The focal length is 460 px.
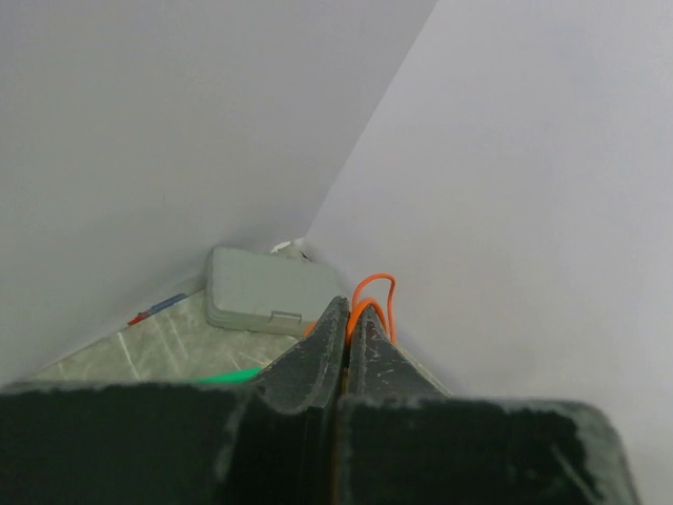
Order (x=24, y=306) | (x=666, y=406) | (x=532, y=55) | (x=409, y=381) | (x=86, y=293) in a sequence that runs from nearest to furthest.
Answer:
(x=409, y=381) < (x=24, y=306) < (x=86, y=293) < (x=532, y=55) < (x=666, y=406)

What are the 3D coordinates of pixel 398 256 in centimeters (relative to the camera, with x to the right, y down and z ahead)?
(10.2, 0.6, 73.8)

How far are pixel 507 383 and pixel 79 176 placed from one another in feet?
2.091

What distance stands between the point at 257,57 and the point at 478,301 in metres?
0.465

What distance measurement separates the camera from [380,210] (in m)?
0.728

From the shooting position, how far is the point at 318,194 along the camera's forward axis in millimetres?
751

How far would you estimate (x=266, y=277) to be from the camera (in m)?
0.658

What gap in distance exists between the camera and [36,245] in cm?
39.1

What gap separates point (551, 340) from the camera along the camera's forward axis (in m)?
0.636

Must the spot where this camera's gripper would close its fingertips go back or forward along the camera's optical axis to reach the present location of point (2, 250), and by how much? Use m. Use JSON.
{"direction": "forward", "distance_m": 0.220}

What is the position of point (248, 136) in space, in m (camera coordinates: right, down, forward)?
(-0.094, -0.126, 0.503)

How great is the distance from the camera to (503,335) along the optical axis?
679mm

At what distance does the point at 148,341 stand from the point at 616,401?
636 millimetres

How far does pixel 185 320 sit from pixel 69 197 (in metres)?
0.265

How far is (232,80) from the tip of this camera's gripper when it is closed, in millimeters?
341

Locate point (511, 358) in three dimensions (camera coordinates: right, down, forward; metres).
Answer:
(0.272, 0.164, 0.682)

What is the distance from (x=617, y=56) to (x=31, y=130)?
0.561m

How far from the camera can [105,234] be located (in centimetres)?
44.3

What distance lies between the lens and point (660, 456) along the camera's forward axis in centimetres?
60.1

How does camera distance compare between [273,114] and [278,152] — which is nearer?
[273,114]

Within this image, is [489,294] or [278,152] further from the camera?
[489,294]

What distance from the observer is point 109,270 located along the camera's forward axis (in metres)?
0.486

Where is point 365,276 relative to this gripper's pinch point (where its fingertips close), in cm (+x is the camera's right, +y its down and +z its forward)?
(4.5, 2.3, 64.0)

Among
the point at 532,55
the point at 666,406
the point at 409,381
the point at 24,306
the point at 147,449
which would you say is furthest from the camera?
the point at 666,406

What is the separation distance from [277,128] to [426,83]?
228 millimetres

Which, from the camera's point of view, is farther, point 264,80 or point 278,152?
point 278,152

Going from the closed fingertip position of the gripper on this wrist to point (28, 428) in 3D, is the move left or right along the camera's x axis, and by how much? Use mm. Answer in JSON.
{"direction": "left", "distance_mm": 28}
